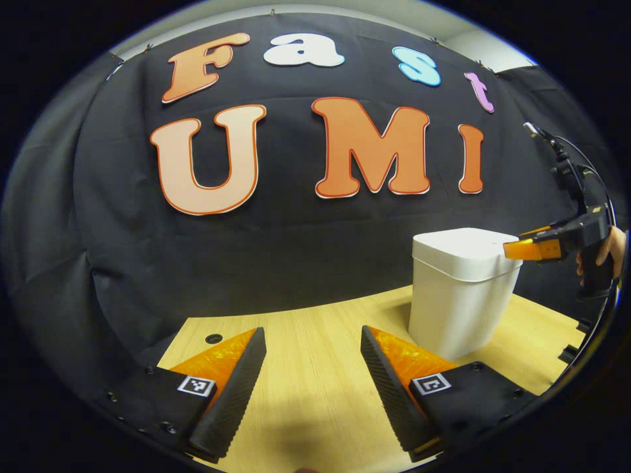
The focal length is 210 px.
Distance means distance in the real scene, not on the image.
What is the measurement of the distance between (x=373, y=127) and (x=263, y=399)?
30.19 inches

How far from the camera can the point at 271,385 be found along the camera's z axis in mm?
323

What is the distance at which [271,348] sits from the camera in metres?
0.45

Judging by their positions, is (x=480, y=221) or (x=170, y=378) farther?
(x=480, y=221)

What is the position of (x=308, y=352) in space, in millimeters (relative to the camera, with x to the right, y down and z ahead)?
(-15, 315, 434)

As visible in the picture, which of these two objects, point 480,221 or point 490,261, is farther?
point 480,221

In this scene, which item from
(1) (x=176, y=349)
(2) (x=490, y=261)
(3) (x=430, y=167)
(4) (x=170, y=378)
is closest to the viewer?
(4) (x=170, y=378)

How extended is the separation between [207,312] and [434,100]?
110.0 centimetres

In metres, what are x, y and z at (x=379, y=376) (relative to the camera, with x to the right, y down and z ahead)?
(0.036, 0.088, 0.089)

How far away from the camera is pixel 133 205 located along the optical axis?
0.40 m

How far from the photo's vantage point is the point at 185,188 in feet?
1.40

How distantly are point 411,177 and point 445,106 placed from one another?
0.39 meters

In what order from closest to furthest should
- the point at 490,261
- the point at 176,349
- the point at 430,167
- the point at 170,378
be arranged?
the point at 170,378 < the point at 490,261 < the point at 176,349 < the point at 430,167

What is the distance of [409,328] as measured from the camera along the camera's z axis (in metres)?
0.46

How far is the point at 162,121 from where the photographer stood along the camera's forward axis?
349 mm

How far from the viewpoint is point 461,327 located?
28.0 cm

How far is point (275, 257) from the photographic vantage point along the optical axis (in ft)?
1.79

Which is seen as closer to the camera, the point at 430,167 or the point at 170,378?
the point at 170,378

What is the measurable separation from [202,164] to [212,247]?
23.8 centimetres

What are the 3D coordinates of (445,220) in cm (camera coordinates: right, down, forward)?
(47.0, -6.9, 65.4)

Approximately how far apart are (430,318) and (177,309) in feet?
2.28

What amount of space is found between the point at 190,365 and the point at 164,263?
0.53 m

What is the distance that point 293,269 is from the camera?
0.57 meters
